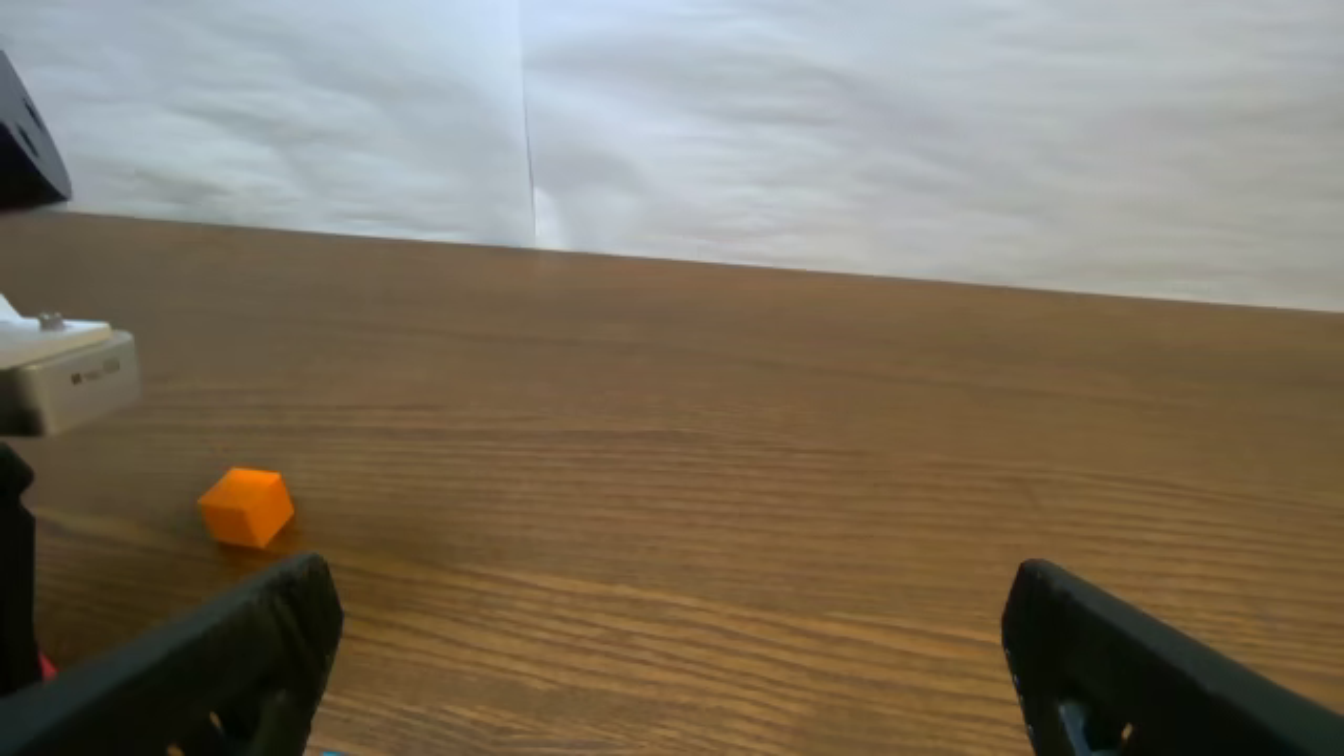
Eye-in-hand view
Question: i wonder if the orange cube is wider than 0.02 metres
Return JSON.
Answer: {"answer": true}

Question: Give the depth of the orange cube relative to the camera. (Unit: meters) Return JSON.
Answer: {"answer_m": 0.323}

